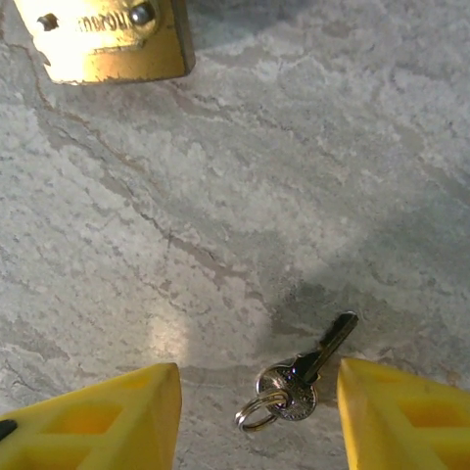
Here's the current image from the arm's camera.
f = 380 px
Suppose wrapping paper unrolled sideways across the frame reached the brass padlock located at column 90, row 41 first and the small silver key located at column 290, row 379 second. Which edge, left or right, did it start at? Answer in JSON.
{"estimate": "left"}
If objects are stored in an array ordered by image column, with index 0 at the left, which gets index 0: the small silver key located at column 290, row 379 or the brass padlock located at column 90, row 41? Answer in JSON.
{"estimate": "the brass padlock"}
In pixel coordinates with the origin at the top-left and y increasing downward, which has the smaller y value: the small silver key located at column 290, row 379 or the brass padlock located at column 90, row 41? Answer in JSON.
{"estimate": "the brass padlock"}
